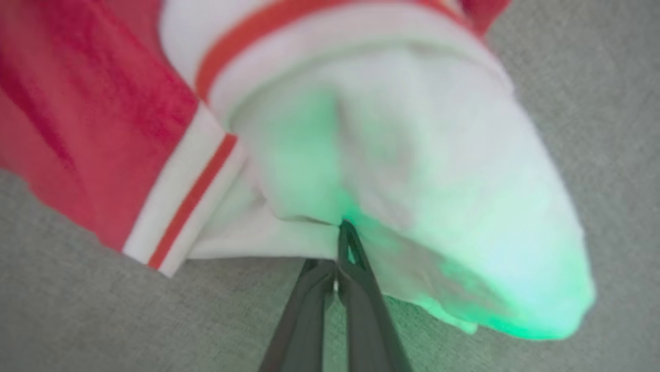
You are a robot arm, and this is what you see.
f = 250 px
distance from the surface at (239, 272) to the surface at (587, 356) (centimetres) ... 17
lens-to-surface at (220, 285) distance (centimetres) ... 8
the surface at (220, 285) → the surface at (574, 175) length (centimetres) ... 13
